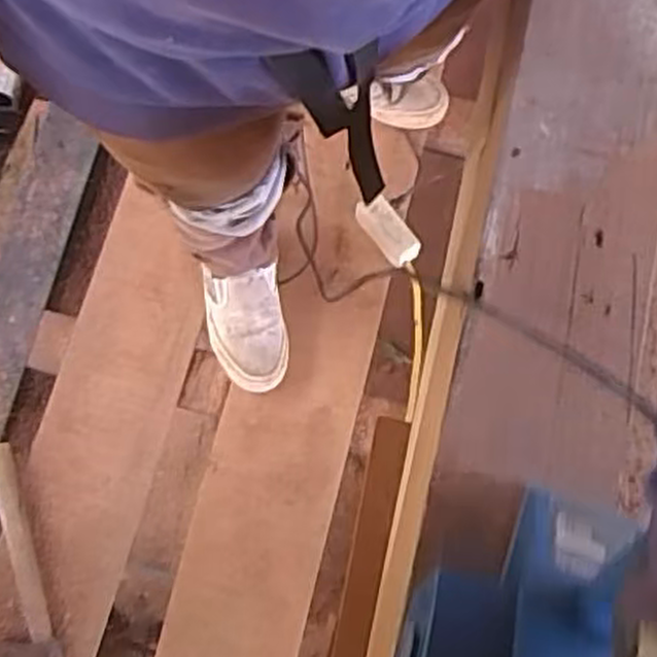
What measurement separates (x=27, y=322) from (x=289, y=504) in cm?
50.3

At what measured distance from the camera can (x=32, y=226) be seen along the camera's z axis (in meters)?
1.284

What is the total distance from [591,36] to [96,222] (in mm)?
1094

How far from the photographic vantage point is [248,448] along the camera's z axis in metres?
1.196

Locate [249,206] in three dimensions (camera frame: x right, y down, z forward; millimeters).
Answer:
(-77, -118, 796)

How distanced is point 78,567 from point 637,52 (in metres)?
0.978

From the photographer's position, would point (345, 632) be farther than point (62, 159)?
No

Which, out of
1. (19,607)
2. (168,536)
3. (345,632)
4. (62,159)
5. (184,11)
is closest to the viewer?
(184,11)

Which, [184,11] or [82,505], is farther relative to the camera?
[82,505]

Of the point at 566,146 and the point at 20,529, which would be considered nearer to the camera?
the point at 566,146

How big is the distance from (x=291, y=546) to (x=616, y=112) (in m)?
0.816

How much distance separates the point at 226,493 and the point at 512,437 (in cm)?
77.1

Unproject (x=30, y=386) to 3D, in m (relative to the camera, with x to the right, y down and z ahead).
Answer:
(-0.514, 0.100, 1.377)

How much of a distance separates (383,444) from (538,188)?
213 millimetres

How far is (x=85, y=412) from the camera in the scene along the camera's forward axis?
120.4 cm

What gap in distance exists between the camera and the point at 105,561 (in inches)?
45.87

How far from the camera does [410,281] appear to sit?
1260 millimetres

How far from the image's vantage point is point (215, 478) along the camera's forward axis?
1.182 m

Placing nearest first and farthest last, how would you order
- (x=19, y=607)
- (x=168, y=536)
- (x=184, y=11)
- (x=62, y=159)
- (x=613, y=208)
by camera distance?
(x=184, y=11)
(x=613, y=208)
(x=19, y=607)
(x=62, y=159)
(x=168, y=536)

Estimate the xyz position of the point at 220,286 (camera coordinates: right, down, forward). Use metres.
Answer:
(-0.155, -0.059, 1.172)

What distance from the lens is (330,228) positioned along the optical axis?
1.268 m

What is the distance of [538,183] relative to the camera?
510mm

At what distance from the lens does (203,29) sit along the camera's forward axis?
0.352m
